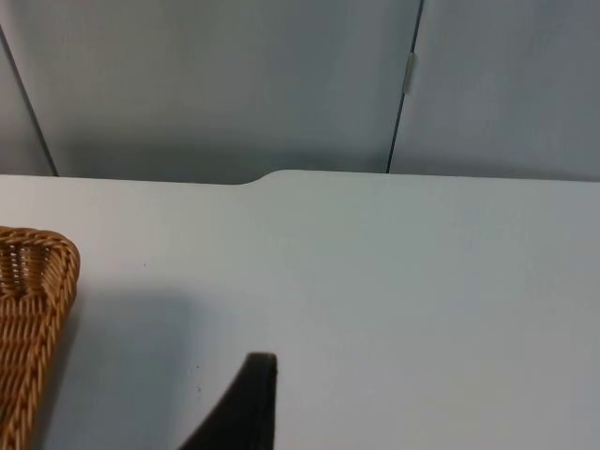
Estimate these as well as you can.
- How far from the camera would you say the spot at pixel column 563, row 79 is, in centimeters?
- I'd say 60.2 cm.
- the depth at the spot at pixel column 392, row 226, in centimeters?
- Somewhere near 61.7 cm.
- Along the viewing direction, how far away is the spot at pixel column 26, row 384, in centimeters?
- 41.9 cm from the camera.
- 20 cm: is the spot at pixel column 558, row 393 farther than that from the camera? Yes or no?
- yes
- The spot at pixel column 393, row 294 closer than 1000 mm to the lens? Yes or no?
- yes
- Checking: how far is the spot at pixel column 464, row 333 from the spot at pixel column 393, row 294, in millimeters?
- Looks like 74 mm.
